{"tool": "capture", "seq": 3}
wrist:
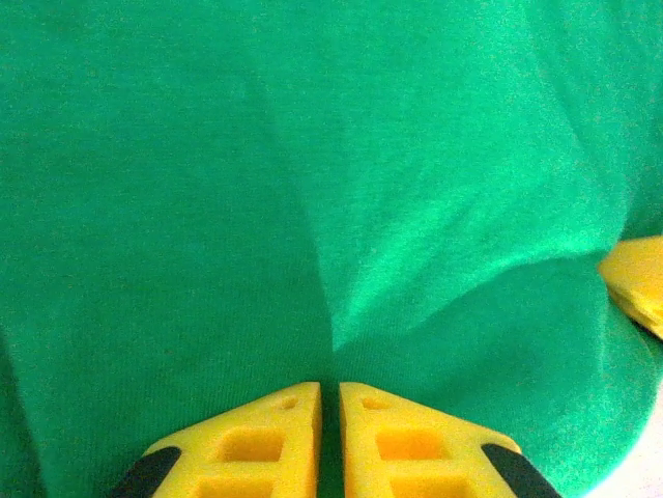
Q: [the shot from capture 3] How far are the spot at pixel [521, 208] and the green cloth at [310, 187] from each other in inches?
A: 2.9 inches
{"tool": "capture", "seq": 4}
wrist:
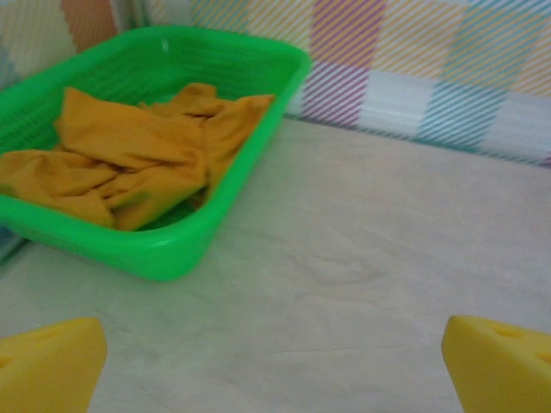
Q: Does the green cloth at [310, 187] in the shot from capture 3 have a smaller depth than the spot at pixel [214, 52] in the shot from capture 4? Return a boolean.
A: True
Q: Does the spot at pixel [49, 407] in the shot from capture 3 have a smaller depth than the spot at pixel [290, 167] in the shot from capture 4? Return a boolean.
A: True
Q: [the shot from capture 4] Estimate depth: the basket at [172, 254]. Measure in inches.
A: 9.7 inches
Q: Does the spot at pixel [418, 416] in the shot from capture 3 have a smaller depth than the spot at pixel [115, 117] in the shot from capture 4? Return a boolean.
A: True
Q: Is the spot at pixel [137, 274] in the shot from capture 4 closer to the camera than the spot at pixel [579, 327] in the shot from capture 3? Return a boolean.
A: False
